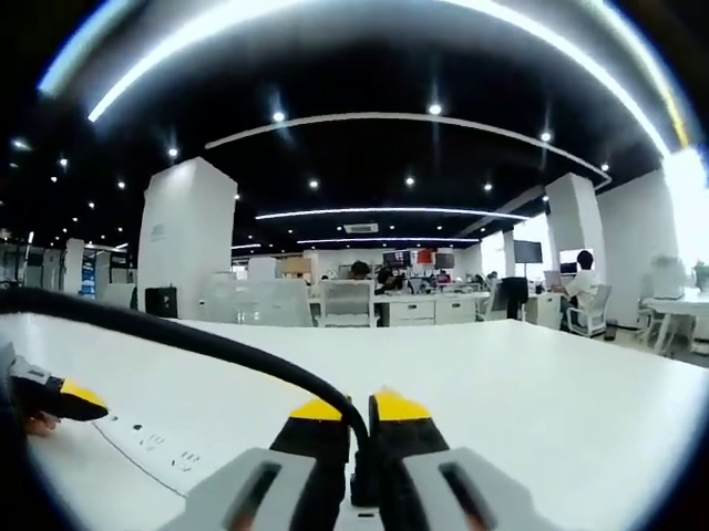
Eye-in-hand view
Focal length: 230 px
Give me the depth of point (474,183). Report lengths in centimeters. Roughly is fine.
About 372 centimeters.

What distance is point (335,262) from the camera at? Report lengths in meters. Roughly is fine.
Estimated at 4.90 meters.

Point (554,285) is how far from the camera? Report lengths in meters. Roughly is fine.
Roughly 2.27 meters from the viewpoint.

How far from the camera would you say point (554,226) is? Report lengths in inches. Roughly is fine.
Looks like 108 inches.

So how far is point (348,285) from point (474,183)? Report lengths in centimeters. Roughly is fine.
That's roughly 344 centimeters.

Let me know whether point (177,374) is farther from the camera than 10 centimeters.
yes

